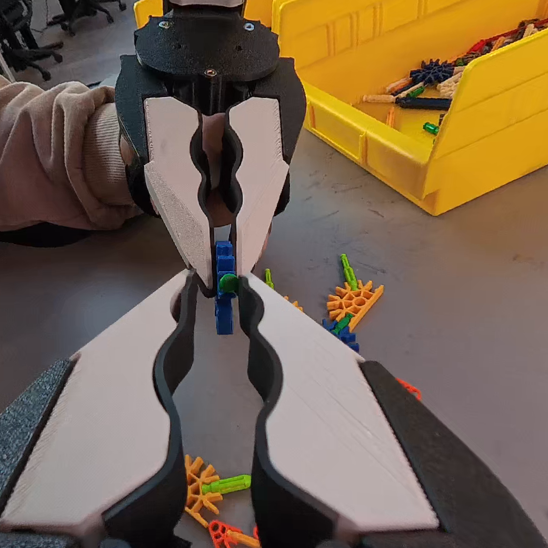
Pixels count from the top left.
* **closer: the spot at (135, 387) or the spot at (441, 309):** The spot at (135, 387).
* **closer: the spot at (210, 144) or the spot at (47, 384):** The spot at (47, 384).
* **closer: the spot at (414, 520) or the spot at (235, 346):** The spot at (414, 520).
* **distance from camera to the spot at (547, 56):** 26 cm.
